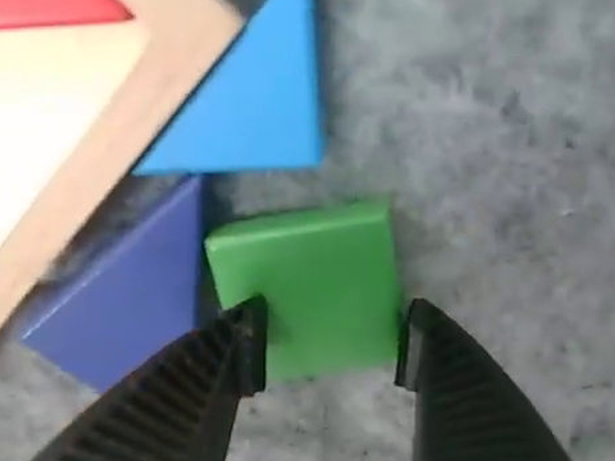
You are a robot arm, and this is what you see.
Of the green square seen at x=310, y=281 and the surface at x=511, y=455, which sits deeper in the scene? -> green square seen at x=310, y=281
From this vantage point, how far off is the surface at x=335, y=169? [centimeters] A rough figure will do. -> 11
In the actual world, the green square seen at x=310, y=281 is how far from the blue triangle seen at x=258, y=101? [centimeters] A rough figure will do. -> 4
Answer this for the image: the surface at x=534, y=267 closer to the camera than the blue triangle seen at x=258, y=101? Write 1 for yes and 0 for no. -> 0
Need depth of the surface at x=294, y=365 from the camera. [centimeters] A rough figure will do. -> 13
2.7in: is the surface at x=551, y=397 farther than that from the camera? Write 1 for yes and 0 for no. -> 1
